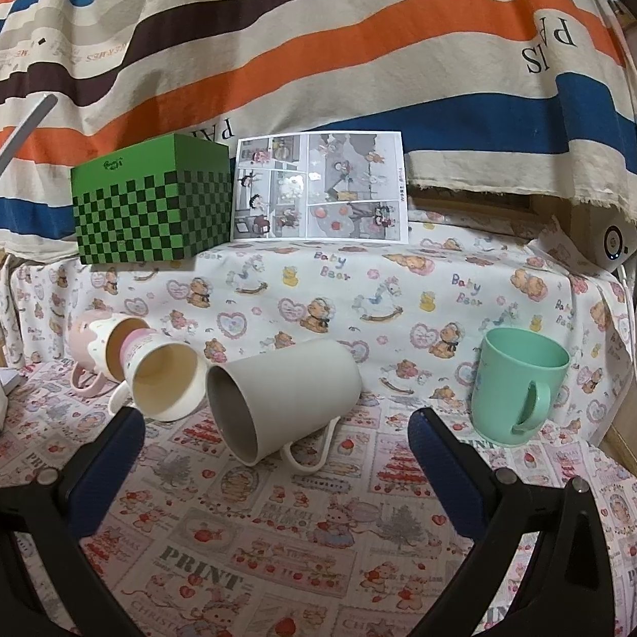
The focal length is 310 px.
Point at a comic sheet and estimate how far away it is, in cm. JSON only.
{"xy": [309, 186], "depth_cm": 36.9}
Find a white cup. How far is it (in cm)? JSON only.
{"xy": [272, 399], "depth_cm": 21.1}
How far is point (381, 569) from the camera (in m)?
0.133
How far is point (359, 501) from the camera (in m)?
0.188
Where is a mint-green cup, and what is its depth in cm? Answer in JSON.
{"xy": [523, 367], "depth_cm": 18.2}
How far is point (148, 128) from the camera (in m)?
0.358
